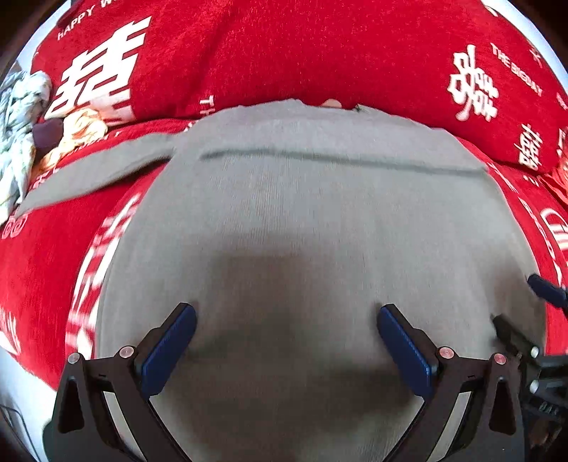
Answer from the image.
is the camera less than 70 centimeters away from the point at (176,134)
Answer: yes
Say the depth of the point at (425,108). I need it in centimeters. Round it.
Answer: 33 centimeters
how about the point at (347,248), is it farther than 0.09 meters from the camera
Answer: yes
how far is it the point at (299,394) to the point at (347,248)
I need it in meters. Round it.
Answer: 0.09 meters
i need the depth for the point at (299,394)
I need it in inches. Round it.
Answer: 3 inches
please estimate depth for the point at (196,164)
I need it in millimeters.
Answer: 195 millimeters
